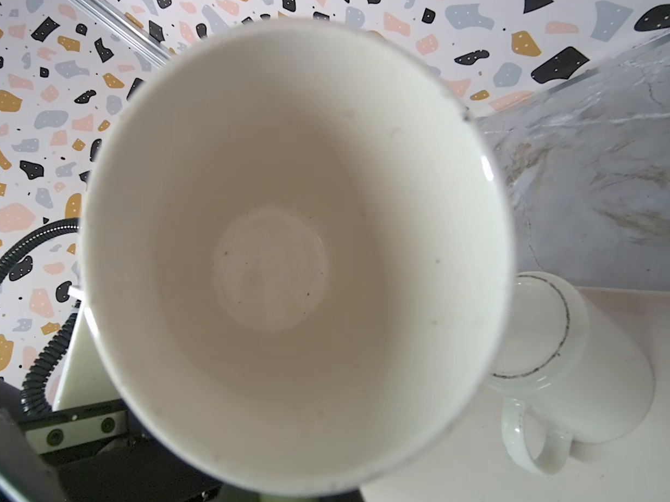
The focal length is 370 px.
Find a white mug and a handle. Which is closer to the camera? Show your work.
White mug: pixel (570, 370), depth ~ 20.8 cm
Handle: pixel (548, 463), depth ~ 23.9 cm
Compare the depths: 20.8 < 23.9
Answer: white mug
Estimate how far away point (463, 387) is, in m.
0.065
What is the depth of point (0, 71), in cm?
69.4
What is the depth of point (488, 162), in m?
0.066
